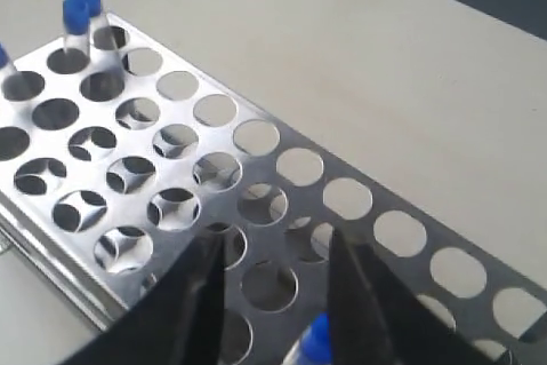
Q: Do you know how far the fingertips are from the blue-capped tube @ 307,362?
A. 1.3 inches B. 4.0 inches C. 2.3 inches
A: C
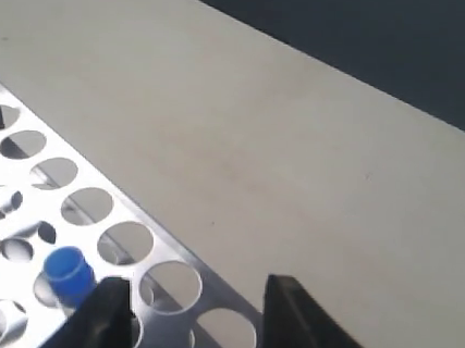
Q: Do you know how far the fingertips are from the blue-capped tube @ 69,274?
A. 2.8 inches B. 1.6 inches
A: B
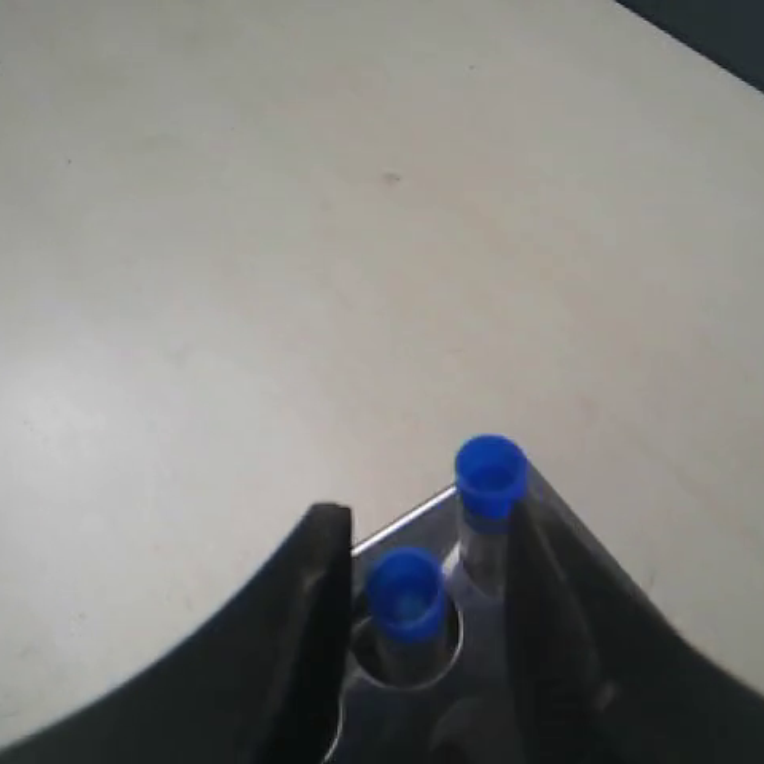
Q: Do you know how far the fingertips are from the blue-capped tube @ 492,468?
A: 0.7 inches
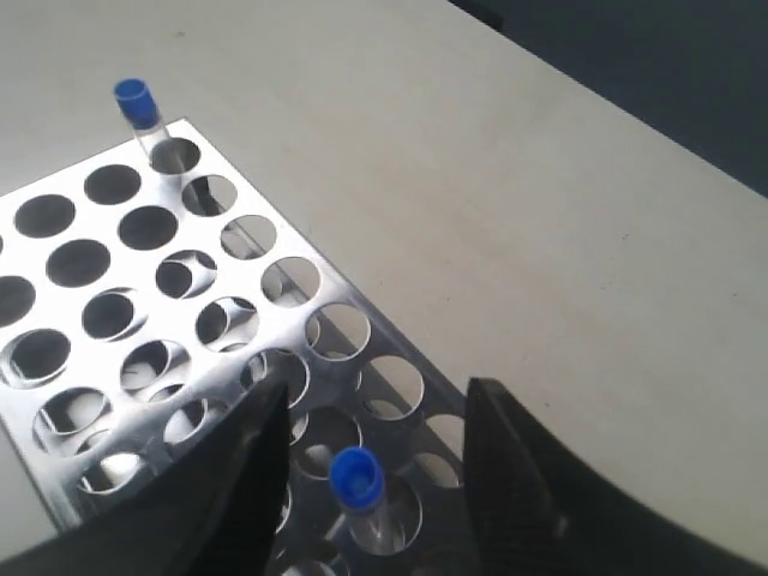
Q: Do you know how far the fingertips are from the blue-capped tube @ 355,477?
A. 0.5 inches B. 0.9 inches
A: B
